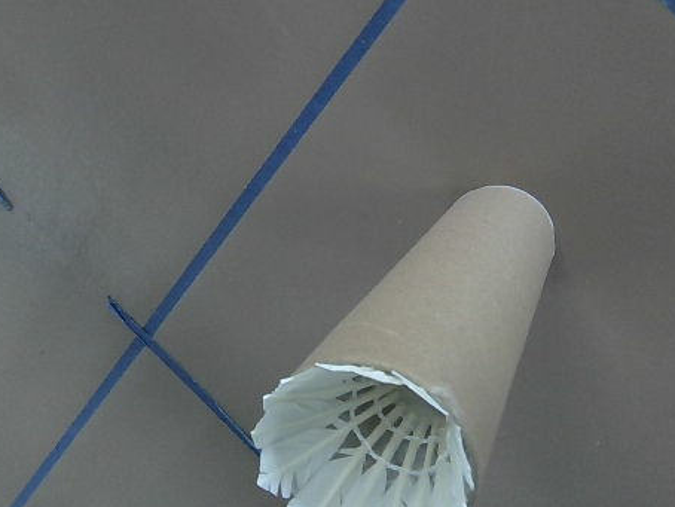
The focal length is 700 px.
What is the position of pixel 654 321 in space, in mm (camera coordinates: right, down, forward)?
(174, 38, 384)

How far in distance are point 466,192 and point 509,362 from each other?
175 millimetres

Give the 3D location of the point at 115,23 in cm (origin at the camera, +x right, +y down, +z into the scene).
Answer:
(-14.3, -14.9, 45.3)

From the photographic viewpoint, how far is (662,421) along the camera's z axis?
399mm

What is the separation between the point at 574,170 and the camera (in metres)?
0.375

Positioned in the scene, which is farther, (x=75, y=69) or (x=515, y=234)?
(x=75, y=69)

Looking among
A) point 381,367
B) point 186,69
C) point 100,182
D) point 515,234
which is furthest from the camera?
point 100,182

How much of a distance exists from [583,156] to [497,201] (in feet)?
0.176

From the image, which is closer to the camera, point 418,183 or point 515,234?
point 515,234

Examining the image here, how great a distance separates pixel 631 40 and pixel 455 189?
0.117m

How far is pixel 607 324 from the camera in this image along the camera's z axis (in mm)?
394

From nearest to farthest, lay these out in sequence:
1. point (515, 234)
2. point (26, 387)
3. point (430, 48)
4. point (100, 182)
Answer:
1. point (515, 234)
2. point (430, 48)
3. point (100, 182)
4. point (26, 387)

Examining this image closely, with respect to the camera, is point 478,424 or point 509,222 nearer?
point 478,424

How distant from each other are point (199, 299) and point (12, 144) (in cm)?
18.3

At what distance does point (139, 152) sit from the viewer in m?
0.478

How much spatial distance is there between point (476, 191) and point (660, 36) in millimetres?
118

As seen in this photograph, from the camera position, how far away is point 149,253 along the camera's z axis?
19.76 inches

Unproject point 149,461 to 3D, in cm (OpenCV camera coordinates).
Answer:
(-15.3, 17.0, 56.8)

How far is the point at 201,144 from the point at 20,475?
15.21 inches

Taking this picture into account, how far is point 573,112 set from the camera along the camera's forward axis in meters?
0.367

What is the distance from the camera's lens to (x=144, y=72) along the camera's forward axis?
0.456 meters

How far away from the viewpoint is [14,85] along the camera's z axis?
500mm

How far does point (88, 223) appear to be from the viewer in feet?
1.690
